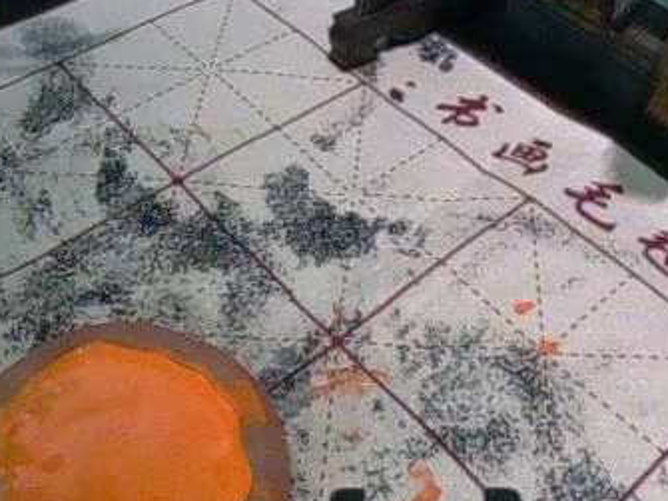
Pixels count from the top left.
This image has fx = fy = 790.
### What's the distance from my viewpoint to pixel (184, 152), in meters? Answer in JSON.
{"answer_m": 0.324}

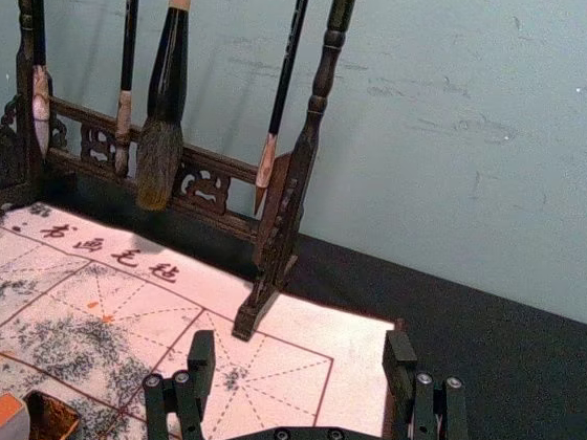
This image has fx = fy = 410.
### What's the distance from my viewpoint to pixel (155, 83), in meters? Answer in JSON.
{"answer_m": 0.270}

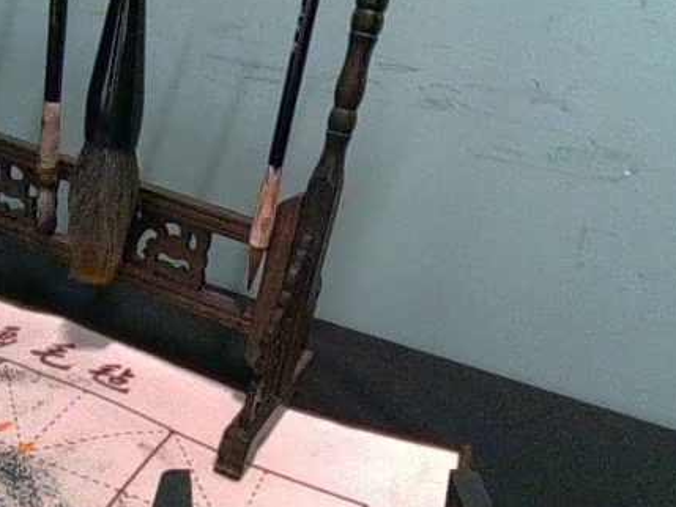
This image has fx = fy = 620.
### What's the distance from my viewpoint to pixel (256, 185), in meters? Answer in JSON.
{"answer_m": 0.426}

